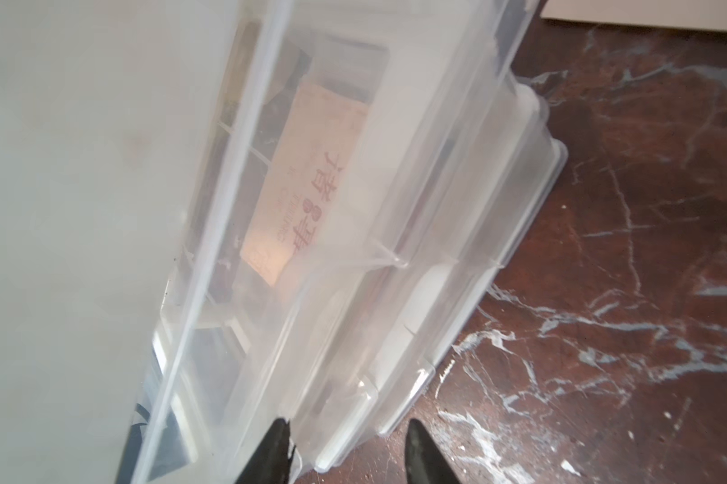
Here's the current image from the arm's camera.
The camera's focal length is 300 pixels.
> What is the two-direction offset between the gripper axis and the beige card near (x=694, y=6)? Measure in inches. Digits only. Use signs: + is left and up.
[-6.7, 4.9]
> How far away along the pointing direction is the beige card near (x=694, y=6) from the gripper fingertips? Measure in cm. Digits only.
12.3
